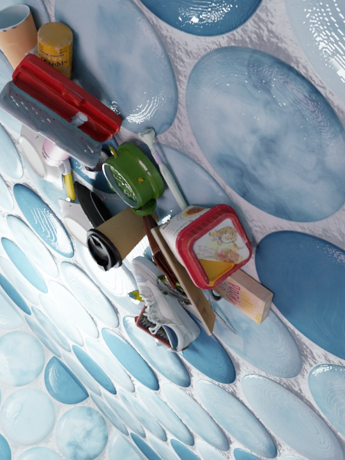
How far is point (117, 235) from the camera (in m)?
1.09
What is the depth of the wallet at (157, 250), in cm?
111.3
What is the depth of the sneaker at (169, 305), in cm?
132.8
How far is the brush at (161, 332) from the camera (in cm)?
140.8
